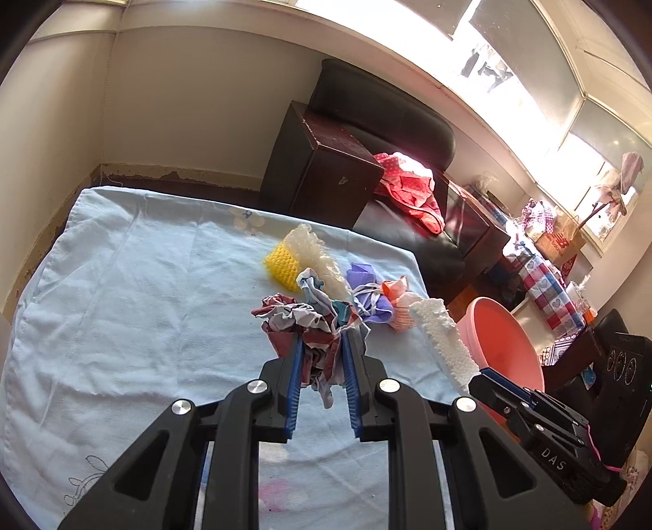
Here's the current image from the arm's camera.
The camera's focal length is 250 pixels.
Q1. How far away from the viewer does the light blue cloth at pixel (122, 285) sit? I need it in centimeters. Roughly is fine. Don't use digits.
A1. nineteen centimetres

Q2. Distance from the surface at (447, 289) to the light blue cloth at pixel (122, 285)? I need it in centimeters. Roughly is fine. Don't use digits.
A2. one hundred six centimetres

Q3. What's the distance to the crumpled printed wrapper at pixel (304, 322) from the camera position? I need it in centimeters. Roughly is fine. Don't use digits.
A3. eleven centimetres

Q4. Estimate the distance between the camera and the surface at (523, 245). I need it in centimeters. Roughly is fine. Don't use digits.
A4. one hundred twenty centimetres

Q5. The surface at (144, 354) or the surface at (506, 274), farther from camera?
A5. the surface at (506, 274)

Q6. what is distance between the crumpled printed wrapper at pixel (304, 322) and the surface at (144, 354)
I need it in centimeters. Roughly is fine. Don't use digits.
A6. fifteen centimetres

